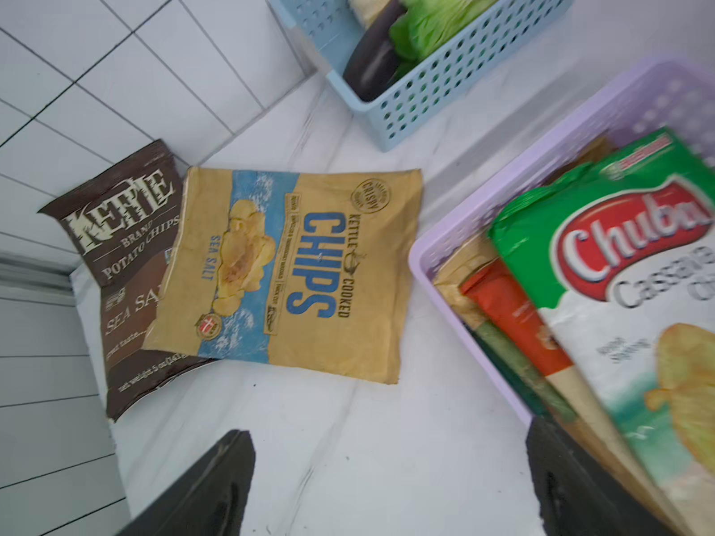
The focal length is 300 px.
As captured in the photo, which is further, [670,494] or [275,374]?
[275,374]

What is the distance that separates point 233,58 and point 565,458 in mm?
464

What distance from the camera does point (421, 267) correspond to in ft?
0.77

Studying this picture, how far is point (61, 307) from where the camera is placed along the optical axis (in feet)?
1.43

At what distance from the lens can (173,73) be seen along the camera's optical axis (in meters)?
0.36

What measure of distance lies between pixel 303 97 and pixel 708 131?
1.321ft

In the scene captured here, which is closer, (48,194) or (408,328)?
(408,328)

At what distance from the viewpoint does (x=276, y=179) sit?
0.36 meters

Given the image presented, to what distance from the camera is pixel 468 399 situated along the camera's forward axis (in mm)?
271

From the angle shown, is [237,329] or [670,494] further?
[237,329]

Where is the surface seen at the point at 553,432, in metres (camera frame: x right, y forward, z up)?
(0.054, 0.080, -0.043)

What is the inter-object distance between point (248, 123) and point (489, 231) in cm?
36.7

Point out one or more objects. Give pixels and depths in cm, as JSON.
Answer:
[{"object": "tan kraft CHIPS bag", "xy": [300, 265], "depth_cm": 32.7}, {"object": "dark brown Kettle bag", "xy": [128, 223], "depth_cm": 41.0}]

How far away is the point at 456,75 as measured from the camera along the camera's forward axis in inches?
12.26

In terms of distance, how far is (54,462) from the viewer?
347 mm

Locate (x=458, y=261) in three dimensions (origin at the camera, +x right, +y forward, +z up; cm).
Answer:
(9.1, 26.3, 0.5)

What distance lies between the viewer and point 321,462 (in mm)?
296

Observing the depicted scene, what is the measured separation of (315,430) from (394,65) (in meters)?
0.37
